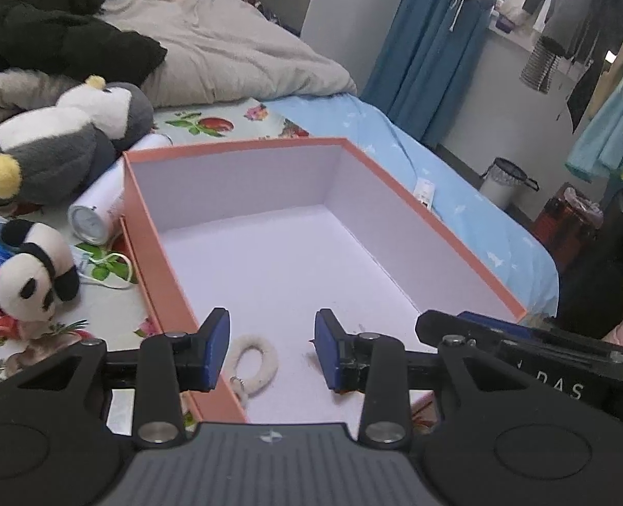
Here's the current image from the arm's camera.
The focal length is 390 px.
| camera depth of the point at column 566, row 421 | 6 cm |
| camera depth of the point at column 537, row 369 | 13 cm |
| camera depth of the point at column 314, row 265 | 49 cm |
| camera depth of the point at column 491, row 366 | 9 cm |
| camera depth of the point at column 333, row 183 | 56 cm |
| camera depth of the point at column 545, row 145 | 188 cm |
